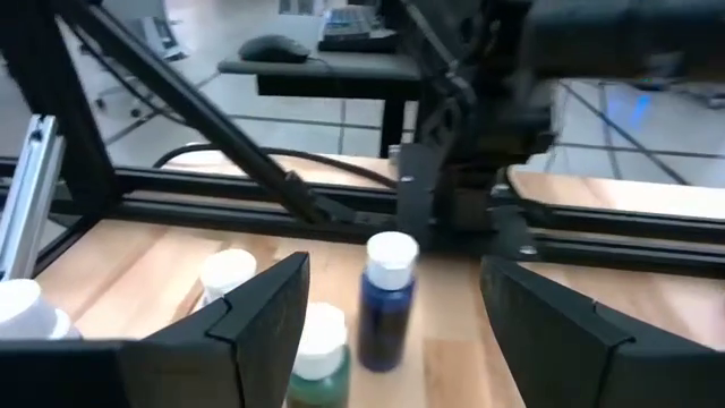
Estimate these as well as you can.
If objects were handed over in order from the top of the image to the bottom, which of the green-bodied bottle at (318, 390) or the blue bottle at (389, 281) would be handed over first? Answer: the blue bottle
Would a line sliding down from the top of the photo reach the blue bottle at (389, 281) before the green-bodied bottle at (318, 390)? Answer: yes
